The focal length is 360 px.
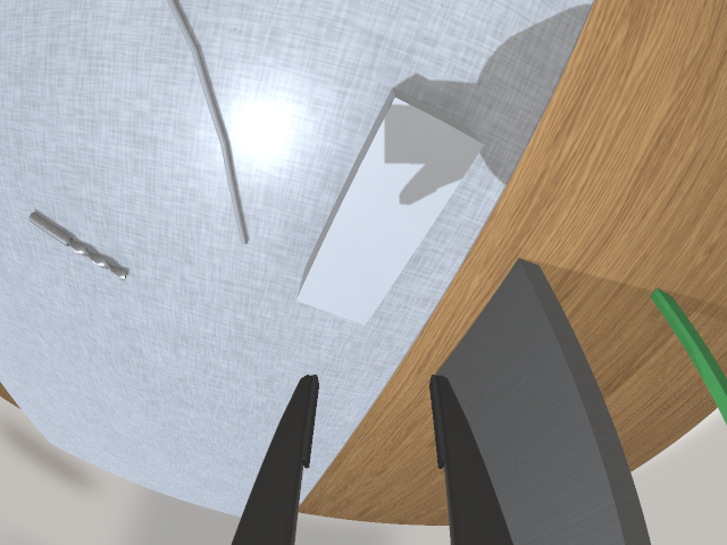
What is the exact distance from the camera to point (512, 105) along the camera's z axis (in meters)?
0.150

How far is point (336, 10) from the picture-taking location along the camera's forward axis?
0.128 m

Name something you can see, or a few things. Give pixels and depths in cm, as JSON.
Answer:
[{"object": "block", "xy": [386, 206], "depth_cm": 15.6}]

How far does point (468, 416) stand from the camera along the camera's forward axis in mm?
1292

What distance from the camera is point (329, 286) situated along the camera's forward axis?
0.607 ft

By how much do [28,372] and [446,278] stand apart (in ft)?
1.900

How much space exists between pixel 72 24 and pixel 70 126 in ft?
0.209

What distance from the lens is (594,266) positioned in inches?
50.70

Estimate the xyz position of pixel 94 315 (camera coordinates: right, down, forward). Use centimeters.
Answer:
(-23.8, 3.8, 25.5)

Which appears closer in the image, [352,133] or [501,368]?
[352,133]

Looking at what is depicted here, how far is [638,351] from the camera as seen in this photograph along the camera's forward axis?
1630 millimetres

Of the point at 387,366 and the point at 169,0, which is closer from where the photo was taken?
the point at 169,0

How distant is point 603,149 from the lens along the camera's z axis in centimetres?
99.1

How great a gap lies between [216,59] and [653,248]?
5.632ft

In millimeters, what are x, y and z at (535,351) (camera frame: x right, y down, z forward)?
(545, 250, 1029)

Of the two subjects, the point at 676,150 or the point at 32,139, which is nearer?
the point at 32,139

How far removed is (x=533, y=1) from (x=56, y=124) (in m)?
0.273

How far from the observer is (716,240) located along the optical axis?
1.151m
